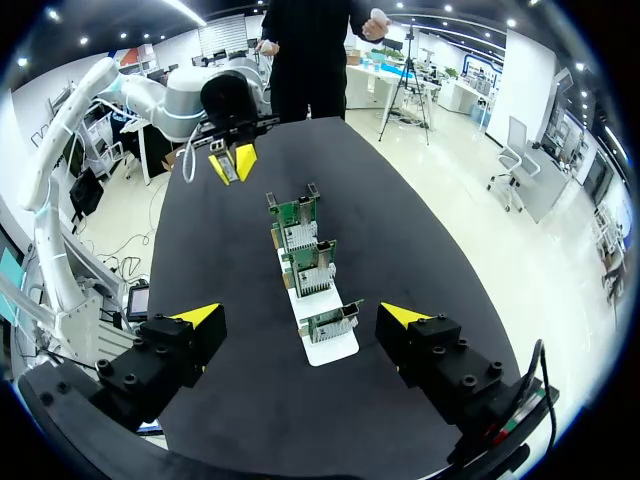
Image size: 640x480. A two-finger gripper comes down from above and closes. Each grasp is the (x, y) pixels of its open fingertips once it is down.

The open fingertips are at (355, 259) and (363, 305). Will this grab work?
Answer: No

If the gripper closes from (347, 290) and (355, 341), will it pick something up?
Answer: Yes

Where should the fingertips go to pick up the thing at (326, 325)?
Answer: [[343, 293], [347, 340]]

